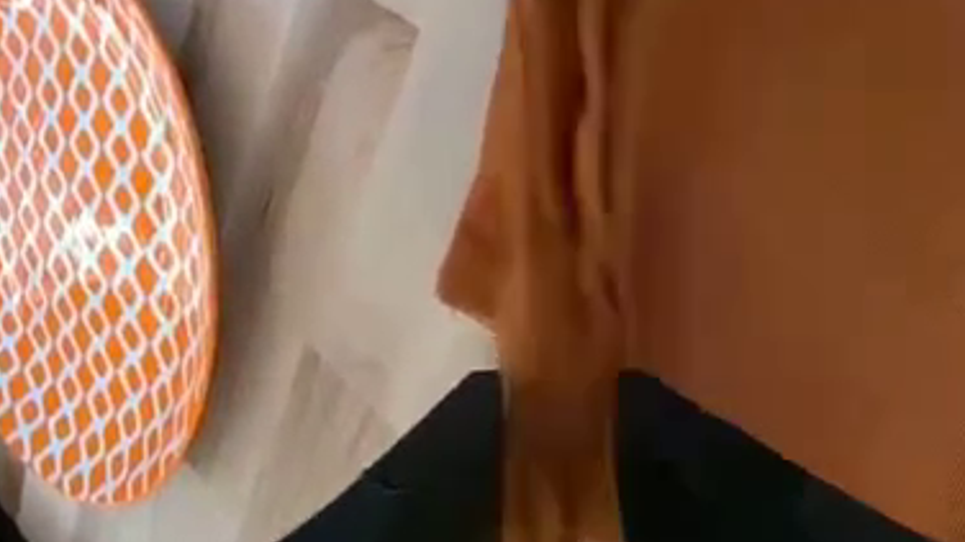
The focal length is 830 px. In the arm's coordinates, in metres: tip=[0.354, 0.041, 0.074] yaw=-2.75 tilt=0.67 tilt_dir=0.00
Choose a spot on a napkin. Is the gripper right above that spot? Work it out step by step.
Napkin: pixel (555, 476)
Spot straight below the gripper: (580, 400)
Offset right in the image ≈ -0.002 m
Offset up in the image ≈ -0.010 m
Image right, in the arm's axes = (cos(yaw), sin(yaw)) = (cos(-2.75), sin(-2.75)) = (-0.924, -0.382)
Image up, in the arm's axes = (-sin(yaw), cos(yaw)) = (0.382, -0.924)
Move = offset right · image right + offset up · image up = -0.002 · (-0.924, -0.382) + (-0.010) · (0.382, -0.924) = (-0.002, 0.010) m
Goal = tip + move = (0.354, 0.041) + (-0.002, 0.010) = (0.352, 0.051) m
Length of the move = √((-0.002)² + 0.010²) = 0.010 m
Lined up (within 0.02 m)? 0.010 < 0.02, so yes
